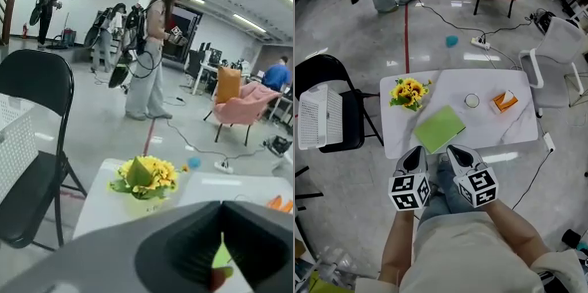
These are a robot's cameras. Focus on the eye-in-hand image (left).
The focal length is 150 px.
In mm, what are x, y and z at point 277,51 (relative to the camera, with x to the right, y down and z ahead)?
(4351, -3516, 3277)

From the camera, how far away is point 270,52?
12.014 ft

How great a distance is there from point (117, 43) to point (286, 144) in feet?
13.752

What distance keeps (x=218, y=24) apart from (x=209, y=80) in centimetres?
301.9

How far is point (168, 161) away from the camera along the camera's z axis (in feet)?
4.474

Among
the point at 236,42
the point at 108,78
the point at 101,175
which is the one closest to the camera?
the point at 101,175

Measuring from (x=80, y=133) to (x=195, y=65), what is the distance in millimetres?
2793

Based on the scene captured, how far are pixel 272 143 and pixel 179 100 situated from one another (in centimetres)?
184.0

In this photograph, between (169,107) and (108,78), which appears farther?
(108,78)

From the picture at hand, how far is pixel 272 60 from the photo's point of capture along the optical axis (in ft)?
11.674

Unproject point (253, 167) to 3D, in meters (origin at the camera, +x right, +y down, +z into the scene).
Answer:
(1.142, 0.269, 1.374)

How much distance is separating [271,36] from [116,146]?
6098 millimetres

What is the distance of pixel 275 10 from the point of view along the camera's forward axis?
1851mm

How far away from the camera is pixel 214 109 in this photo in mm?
1792

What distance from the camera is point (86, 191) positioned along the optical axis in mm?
1047

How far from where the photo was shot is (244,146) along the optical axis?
1701 millimetres

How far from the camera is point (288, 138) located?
2.137 m

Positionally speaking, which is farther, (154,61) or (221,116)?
(221,116)

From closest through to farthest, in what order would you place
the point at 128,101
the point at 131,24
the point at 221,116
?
the point at 131,24, the point at 221,116, the point at 128,101

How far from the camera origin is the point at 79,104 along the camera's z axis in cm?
196.6

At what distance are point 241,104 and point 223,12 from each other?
4.489 m

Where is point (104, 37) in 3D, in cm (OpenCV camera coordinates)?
(-108.8, -219.7, 294.2)

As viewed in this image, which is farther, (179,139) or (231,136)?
(231,136)
